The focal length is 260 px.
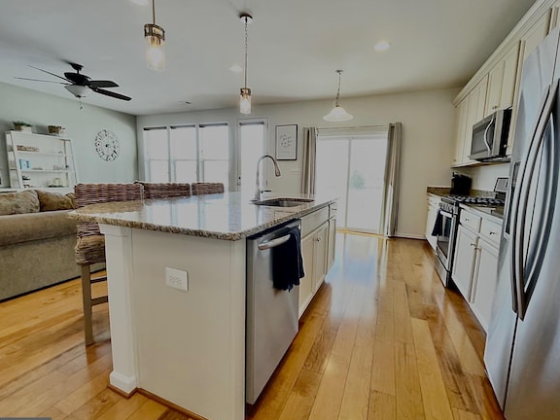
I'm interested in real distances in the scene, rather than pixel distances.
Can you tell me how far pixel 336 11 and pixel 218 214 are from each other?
7.54 ft

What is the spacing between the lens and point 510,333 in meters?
1.12

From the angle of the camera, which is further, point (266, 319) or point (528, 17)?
point (528, 17)

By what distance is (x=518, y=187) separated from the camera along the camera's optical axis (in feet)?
3.48

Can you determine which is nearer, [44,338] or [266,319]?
[266,319]

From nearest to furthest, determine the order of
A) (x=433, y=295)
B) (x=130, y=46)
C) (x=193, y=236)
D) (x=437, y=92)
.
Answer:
(x=193, y=236) → (x=433, y=295) → (x=130, y=46) → (x=437, y=92)

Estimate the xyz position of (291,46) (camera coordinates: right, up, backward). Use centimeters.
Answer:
(14, 196, -306)

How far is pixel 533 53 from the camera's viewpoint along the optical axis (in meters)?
1.14

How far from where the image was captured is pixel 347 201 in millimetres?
5321

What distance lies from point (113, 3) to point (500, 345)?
151 inches

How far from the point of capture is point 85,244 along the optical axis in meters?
1.64

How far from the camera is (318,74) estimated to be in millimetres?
3881

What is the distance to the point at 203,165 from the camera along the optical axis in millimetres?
6516

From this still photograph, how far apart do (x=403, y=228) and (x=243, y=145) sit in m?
3.91

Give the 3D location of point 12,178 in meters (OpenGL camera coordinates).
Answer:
(-5.01, 0.60, -4.95)

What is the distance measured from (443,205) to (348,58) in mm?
2210

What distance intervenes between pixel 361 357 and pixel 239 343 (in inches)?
37.1

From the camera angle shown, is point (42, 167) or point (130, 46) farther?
point (42, 167)

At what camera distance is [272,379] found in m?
1.43

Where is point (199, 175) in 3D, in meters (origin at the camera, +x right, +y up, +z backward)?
(-2.03, 0.88, -6.57)

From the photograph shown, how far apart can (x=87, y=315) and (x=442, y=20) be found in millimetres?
3882

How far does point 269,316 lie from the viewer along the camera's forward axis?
1294mm

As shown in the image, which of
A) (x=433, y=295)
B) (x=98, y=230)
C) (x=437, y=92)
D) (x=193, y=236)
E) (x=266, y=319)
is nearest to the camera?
(x=193, y=236)
